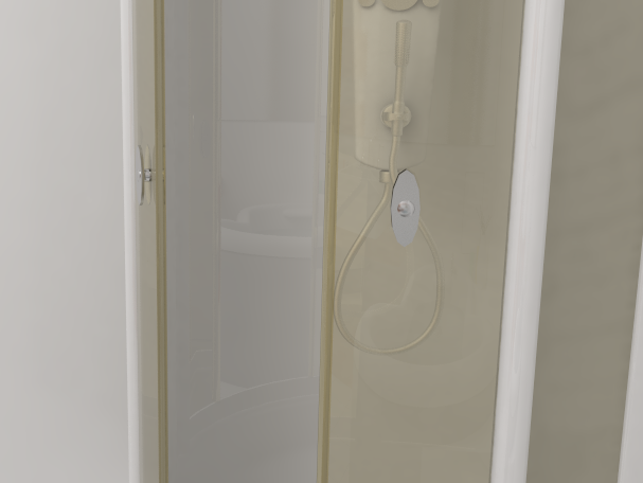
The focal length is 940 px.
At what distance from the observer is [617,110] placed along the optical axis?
4.40ft

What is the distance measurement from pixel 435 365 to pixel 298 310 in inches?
35.8

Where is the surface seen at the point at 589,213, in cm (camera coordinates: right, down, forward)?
(38, -4, 136)

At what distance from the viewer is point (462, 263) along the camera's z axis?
53.8 inches

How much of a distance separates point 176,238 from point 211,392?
1.29ft

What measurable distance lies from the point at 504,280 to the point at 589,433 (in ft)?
0.91

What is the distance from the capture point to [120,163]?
223cm

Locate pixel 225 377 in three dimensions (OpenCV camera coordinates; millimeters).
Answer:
(-239, 337, 2303)

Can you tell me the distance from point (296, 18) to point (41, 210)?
759 mm

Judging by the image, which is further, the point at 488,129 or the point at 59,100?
the point at 59,100

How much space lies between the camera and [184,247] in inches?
88.4

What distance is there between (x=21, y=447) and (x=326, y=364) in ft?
4.12

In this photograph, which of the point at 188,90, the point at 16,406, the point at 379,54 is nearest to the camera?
the point at 379,54

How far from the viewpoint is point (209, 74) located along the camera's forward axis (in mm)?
2178

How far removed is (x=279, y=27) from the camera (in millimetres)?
2163

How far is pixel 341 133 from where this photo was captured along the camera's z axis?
1.37 m

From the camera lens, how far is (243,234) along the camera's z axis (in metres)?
2.24

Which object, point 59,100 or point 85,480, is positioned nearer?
point 59,100

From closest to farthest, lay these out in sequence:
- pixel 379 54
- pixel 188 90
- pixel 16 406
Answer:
pixel 379 54 < pixel 188 90 < pixel 16 406

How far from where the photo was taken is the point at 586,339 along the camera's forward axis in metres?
1.40

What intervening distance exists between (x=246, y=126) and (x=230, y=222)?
230mm

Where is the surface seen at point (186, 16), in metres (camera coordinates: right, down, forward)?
(-0.31, -0.51, 2.15)
